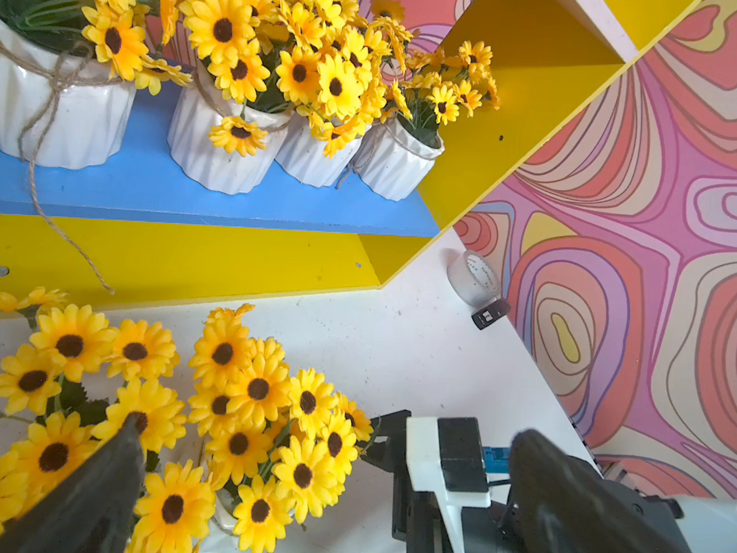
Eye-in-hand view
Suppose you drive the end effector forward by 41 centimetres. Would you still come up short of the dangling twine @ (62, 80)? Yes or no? No.
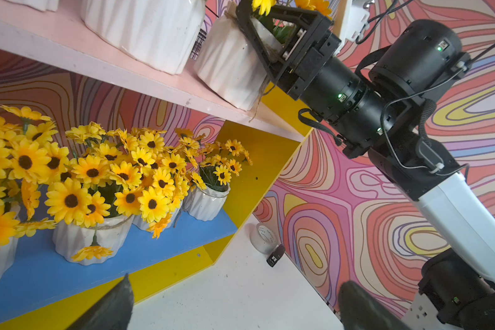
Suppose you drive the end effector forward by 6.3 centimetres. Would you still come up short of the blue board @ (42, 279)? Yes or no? Yes.
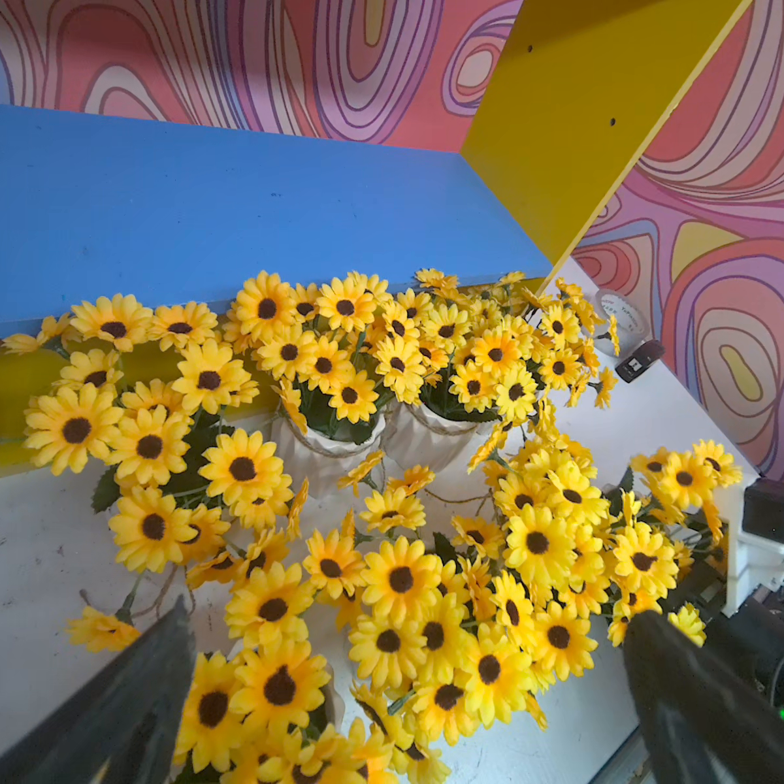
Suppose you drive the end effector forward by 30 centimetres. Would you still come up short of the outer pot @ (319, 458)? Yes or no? No.
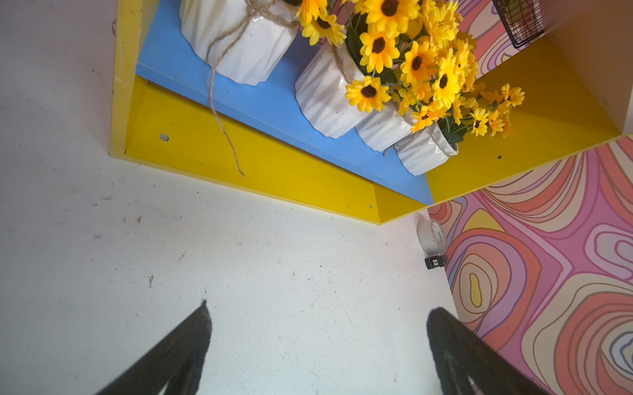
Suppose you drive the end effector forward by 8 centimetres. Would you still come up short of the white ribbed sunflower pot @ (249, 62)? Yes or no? Yes.
